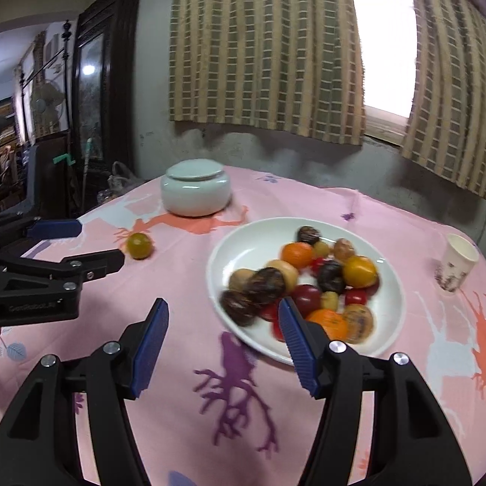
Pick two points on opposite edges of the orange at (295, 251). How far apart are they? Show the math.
Real size ≈ 4.0 cm
Edge pixels: (284, 245), (311, 261)
Apparent size = √((311 - 284)² + (261 - 245)²) = 31 px
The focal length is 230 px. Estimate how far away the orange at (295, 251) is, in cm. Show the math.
Distance from the camera = focal length × real size / apparent size = 230 × 4.0 / 31 = 29.7 cm
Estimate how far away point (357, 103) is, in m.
0.643
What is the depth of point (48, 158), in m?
1.285
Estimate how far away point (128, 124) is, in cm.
119.7
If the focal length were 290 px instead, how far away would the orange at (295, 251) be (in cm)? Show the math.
Distance from the camera = focal length × real size / apparent size = 290 × 4.0 / 31 = 37.4 cm
